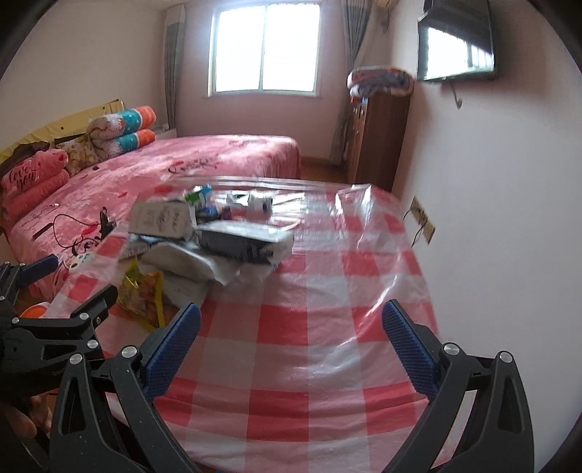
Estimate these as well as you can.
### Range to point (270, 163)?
113.3 cm

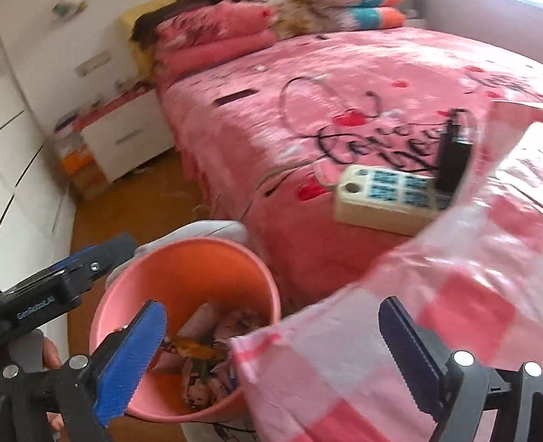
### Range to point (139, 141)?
148.5 cm

